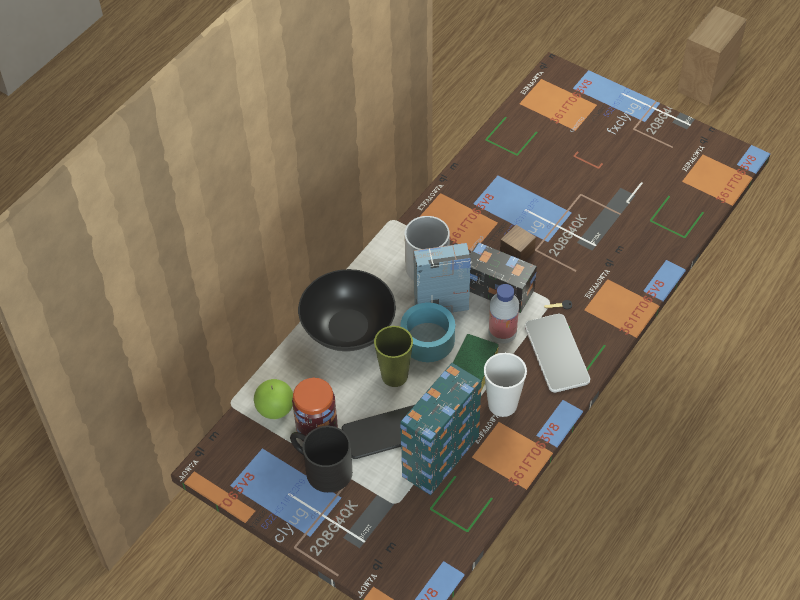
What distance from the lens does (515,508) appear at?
2.430 m

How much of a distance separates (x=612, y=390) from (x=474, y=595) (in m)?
0.622

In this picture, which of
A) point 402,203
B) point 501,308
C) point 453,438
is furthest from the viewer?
point 402,203

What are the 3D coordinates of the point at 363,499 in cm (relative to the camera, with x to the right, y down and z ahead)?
(-6.2, 33.7, 242.7)

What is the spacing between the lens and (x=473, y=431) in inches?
96.48

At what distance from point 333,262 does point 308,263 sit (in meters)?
0.125

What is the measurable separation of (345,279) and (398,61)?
0.725 meters

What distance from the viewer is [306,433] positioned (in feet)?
8.057

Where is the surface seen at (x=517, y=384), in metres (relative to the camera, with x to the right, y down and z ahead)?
(0.199, 0.143, 2.428)

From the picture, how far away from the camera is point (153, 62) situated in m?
4.076

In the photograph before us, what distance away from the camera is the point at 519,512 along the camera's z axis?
3213 mm

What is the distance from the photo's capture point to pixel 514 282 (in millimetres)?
2598

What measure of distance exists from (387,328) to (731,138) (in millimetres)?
879

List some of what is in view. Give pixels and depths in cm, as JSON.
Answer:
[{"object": "mug", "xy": [326, 457], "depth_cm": 247.1}, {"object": "box", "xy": [440, 428], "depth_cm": 229.5}]

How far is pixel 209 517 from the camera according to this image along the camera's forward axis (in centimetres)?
321.9

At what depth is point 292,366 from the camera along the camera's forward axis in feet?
8.491

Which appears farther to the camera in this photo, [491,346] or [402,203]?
[402,203]

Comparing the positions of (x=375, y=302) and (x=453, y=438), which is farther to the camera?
(x=375, y=302)
